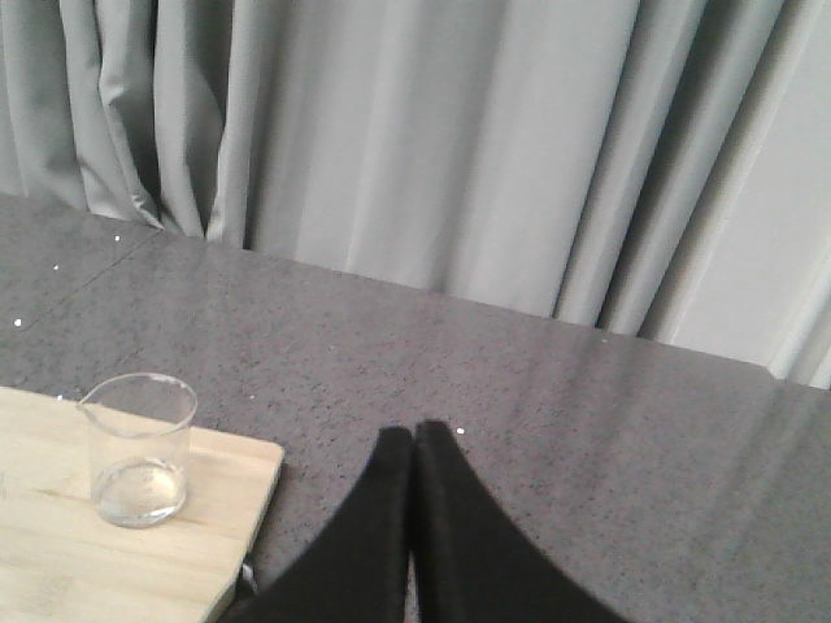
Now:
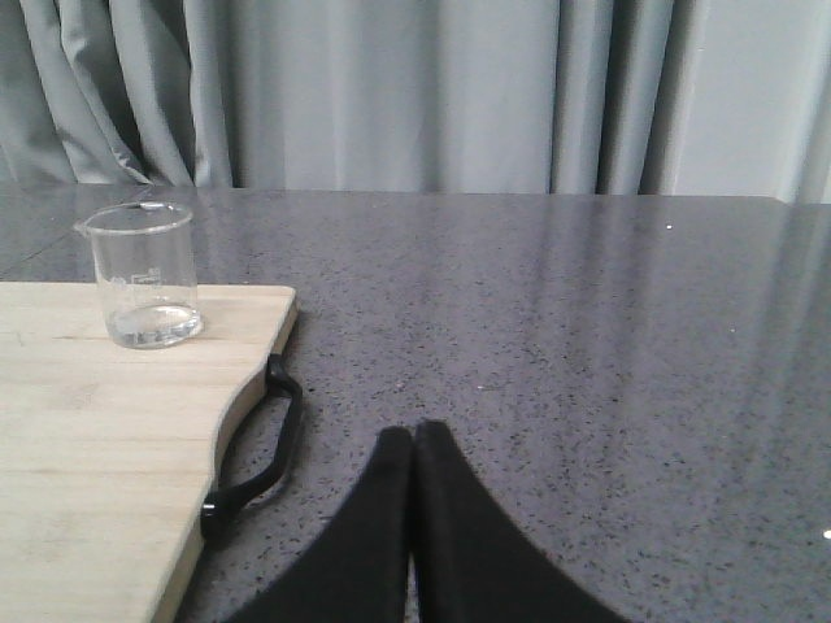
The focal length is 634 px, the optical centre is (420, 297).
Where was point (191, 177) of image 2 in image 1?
[203, 230]
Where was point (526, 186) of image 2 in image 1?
[531, 306]
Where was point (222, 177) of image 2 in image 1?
[234, 236]
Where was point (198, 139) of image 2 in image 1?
[217, 197]
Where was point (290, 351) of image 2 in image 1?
[266, 529]
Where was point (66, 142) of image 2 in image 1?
[85, 169]
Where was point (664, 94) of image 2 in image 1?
[681, 246]
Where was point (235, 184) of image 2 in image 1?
[245, 245]
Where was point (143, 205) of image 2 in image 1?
[151, 374]
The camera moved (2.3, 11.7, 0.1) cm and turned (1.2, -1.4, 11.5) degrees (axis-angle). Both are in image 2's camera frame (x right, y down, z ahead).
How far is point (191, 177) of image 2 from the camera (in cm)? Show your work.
Same point in image 1: (203, 230)
Lens distortion: small
Corrected for the turn = (203, 230) rotated by (-1.2, 1.4, -11.5) degrees = (213, 286)
Disparity in y = 286 - 177 = 109 px
Pixels from centre = 286 - 297 = -11 px
Depth = (focal length × move down - pixels from centre × move ahead) / disparity = (634 × 11.7 - (-11) × 0.1) / 109 = (7417.8 - (-1.1)) / 109 = 7418.9 / 109 = 68.1 cm
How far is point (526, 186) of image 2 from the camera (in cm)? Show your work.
Same point in image 1: (531, 306)
Lens distortion: small
Corrected for the turn = (531, 306) rotated by (-1.2, 1.4, -11.5) degrees = (548, 295)
Disparity in y = 295 - 186 = 109 px
Pixels from centre = 295 - 297 = -2 px
Depth = (focal length × move down - pixels from centre × move ahead) / disparity = (634 × 11.7 - (-2) × 0.1) / 109 = (7417.8 - (-0.2)) / 109 = 7418 / 109 = 68.1 cm
